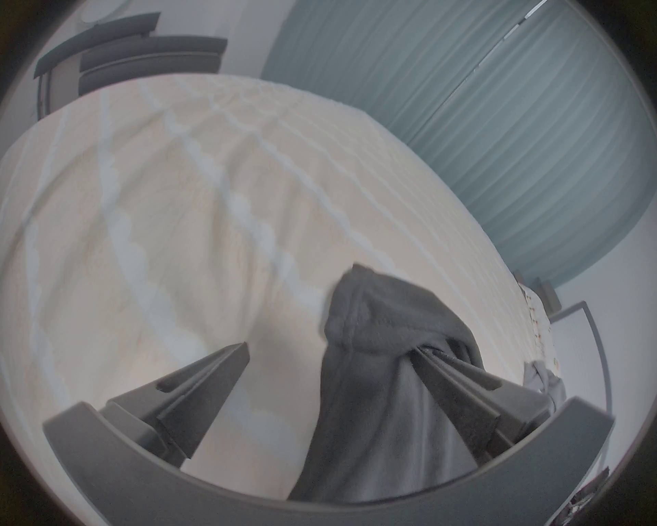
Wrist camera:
Q1. How far off is the point at (327, 100) from whoever took this picture?
(1) 83 centimeters (2) 53 centimeters
A1. 2

Q2. Find the distance between the point at (444, 168) and the camera.
(1) 42 centimeters (2) 64 centimeters (3) 98 centimeters
A2. 3

Q3. Compare the depth of the point at (480, 208) and the point at (226, 227). Which is farther?
(1) the point at (480, 208) (2) the point at (226, 227)
A3. 1

Q4. Could you work out the distance between the point at (234, 273) and the point at (327, 100)?
(1) 77 centimeters (2) 119 centimeters (3) 50 centimeters
A4. 1

Q5. Which is closest to the camera between the point at (255, 381) and the point at (234, 273)?
(1) the point at (255, 381) (2) the point at (234, 273)
A5. 1

Q6. In this picture, how far from the camera is the point at (253, 335)?
(1) 8 centimeters (2) 14 centimeters
A6. 1

Q7. What's the spatial distance between the point at (444, 168) and the point at (255, 381)?
(1) 93 centimeters (2) 141 centimeters
A7. 2

